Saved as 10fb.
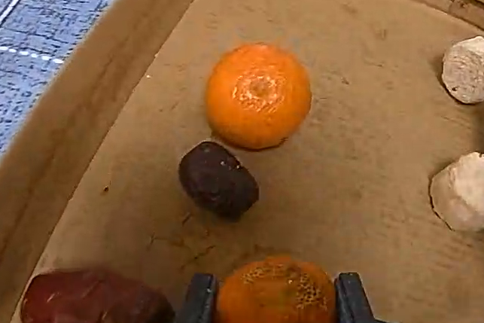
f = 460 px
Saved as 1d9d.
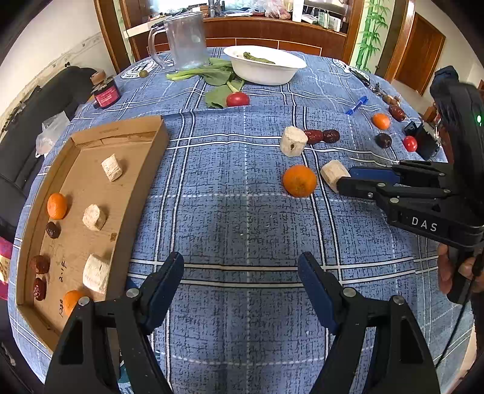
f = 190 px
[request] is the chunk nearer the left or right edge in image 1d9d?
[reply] Left.
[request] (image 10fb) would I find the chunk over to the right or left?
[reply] Right.
